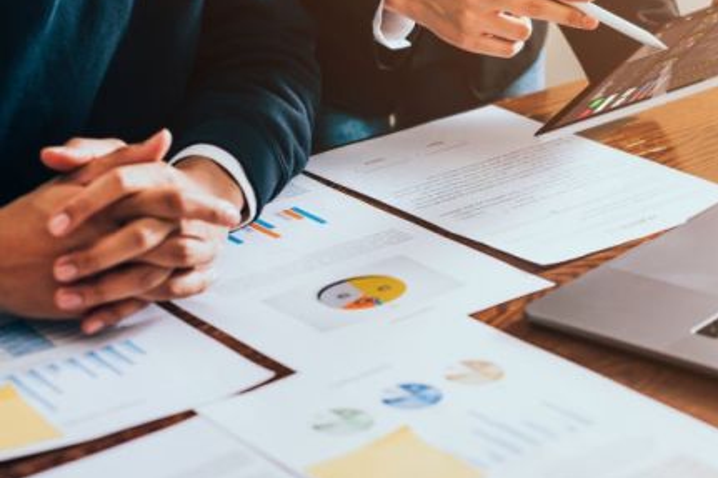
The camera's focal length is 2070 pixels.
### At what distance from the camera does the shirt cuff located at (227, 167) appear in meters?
1.54m.

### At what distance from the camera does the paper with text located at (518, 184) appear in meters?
1.65m.

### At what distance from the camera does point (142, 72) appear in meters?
1.67m.

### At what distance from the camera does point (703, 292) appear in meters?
1.40m.

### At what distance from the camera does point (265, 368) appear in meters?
1.35m.

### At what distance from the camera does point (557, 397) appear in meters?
1.30m.

